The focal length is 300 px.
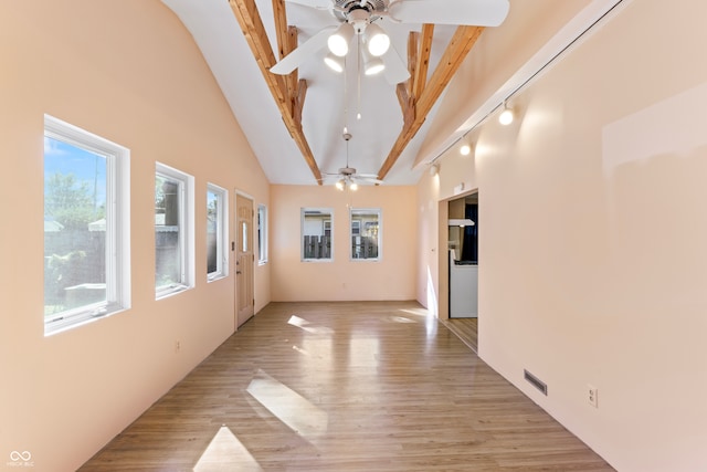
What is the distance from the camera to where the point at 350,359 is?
352cm

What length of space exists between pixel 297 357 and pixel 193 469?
5.77 ft

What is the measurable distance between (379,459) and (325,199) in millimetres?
5425

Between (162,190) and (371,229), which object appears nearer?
(162,190)

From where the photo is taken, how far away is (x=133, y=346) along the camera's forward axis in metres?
2.30

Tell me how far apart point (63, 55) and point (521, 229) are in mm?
3561

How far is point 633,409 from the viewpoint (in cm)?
172

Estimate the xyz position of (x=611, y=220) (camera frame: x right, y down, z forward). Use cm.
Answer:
(162, -10, 187)

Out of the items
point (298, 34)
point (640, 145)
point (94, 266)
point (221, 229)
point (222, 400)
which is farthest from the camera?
point (221, 229)

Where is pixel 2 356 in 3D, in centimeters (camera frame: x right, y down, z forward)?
(-165, 57, 140)

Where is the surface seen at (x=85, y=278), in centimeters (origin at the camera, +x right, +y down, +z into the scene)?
(-181, 28, 202)

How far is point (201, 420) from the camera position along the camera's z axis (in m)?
2.34

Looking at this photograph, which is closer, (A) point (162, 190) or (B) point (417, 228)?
(A) point (162, 190)

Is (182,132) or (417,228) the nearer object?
(182,132)

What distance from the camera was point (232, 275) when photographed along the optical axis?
4.47m

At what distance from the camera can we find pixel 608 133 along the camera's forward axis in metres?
1.89

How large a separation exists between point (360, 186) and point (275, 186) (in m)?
1.92

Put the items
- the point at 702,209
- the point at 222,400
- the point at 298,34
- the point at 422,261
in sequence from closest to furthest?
the point at 702,209, the point at 222,400, the point at 298,34, the point at 422,261

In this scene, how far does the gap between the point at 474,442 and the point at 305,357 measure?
2.06 metres

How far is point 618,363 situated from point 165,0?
14.8 ft

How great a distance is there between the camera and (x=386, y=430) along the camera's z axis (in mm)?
2230

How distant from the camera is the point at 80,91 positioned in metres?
1.83

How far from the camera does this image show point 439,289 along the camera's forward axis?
5332 millimetres
